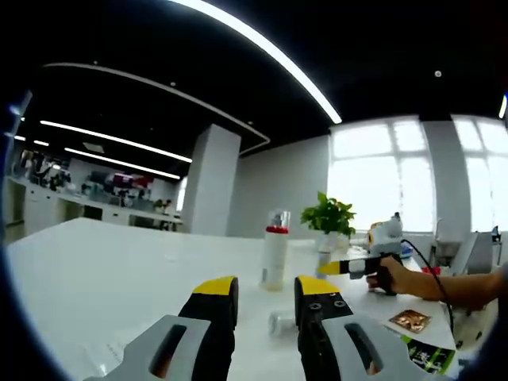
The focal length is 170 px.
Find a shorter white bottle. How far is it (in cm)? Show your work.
Pixel: (275, 233)
Edge pixels: (264, 249), (286, 251)
Span in the image = √((286 − 264)² + (251 − 249)²) = 22 px
Real span ≈ 4.4 cm
Depth = focal length × real span / span in the image = 170 × 4.4 / 22 = 34.0 cm
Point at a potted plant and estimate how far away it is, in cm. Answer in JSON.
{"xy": [330, 216], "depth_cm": 95.9}
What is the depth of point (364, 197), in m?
2.011
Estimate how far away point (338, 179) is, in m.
2.323
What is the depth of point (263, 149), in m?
3.544
